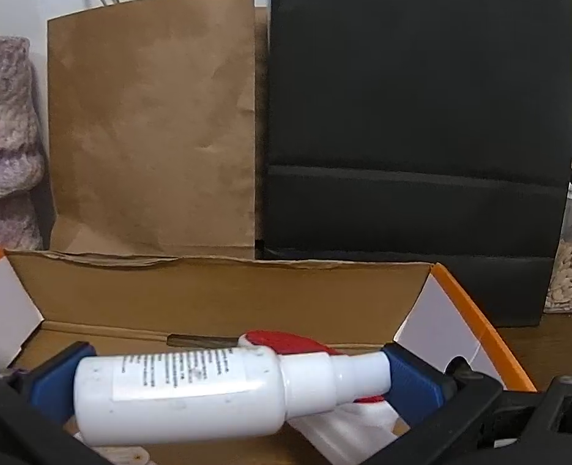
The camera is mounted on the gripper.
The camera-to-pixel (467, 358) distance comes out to 0.232m.
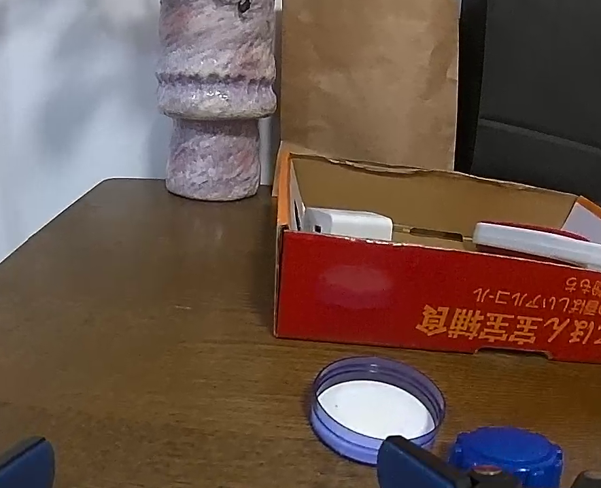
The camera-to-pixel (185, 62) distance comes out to 0.481m.
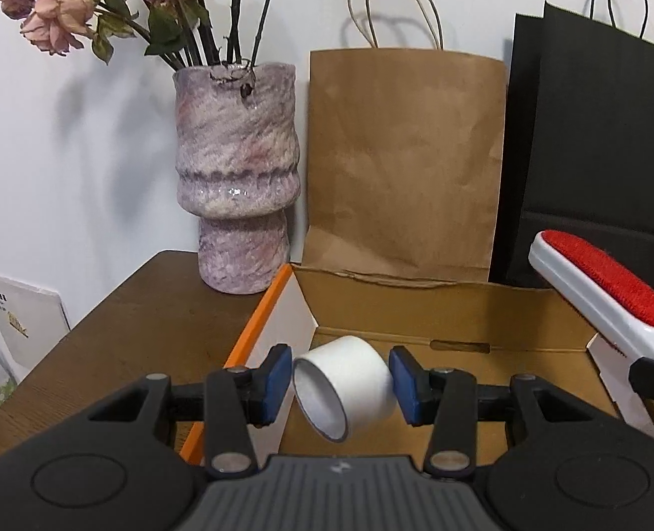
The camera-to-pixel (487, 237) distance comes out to 0.351m.
